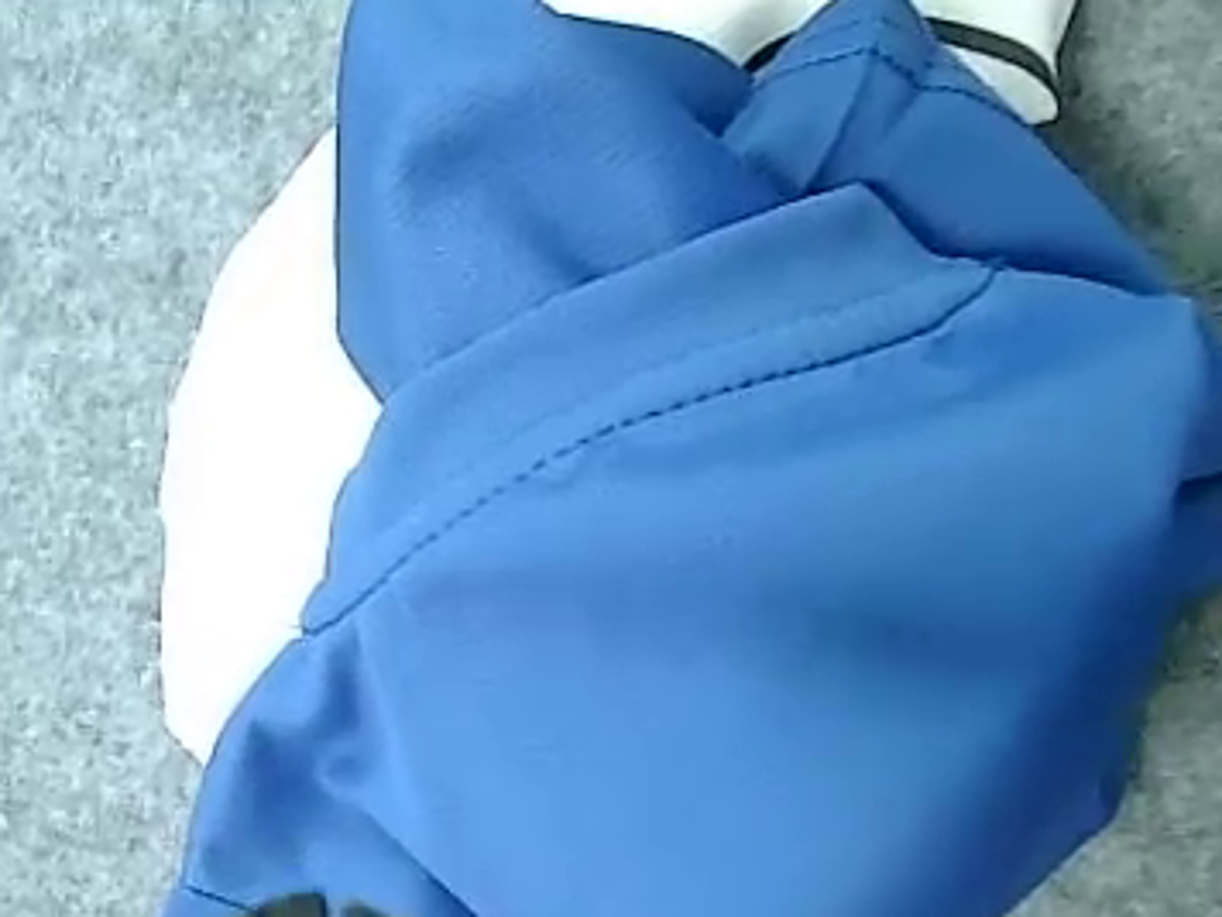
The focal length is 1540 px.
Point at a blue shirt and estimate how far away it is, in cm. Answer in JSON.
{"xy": [767, 534], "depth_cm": 17.7}
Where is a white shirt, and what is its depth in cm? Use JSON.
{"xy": [245, 506], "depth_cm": 24.6}
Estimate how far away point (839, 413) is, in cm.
18.4
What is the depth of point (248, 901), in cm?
25.3
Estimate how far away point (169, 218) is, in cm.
34.2
